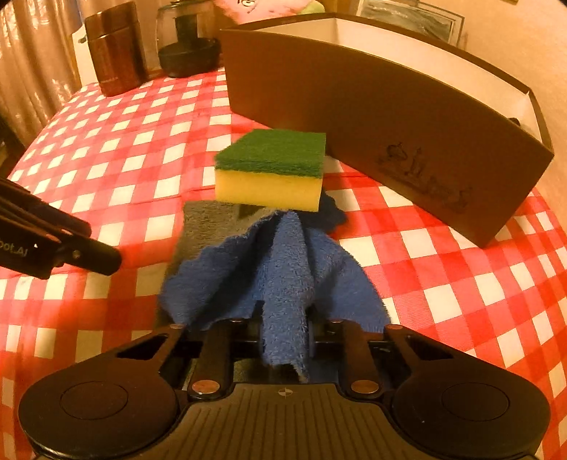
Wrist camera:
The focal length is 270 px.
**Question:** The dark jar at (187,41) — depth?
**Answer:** 386 mm

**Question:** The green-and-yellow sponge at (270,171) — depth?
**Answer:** 163 mm

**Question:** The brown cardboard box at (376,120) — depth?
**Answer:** 205 mm

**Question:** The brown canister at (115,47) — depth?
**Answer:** 353 mm

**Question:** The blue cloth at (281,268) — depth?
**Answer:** 125 mm

